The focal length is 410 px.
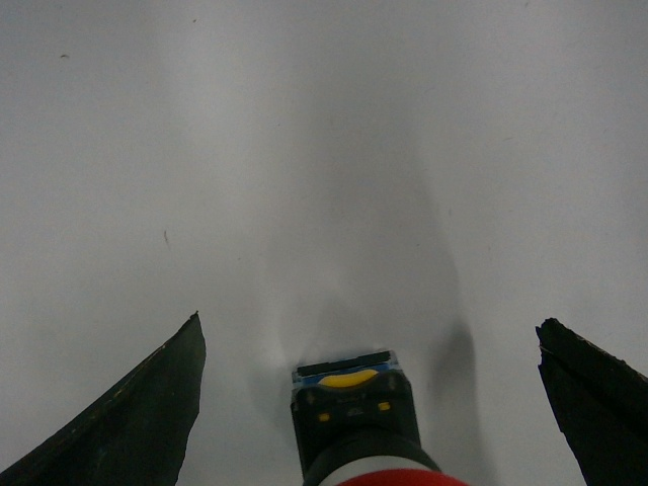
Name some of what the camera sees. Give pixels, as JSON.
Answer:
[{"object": "red button", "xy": [403, 479]}]

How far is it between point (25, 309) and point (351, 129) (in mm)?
103

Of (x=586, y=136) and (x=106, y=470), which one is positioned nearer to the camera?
(x=106, y=470)

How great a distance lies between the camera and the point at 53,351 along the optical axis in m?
0.11

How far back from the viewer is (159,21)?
113 mm

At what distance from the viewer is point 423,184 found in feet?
0.39

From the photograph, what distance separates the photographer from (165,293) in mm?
112

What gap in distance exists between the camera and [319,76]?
116mm

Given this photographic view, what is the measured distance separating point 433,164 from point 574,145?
1.75 inches

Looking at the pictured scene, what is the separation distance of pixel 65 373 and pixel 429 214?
4.36 inches

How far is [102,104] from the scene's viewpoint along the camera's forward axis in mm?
112

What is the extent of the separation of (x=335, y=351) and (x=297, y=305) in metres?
0.02

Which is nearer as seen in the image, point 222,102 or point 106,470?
point 106,470

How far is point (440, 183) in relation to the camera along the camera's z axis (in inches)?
4.64

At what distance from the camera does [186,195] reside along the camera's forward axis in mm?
113

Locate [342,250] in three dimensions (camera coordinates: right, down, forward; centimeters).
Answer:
(0.3, 0.0, 11.6)

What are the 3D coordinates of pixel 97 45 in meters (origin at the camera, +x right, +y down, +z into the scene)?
(-0.065, -0.057, 0.112)
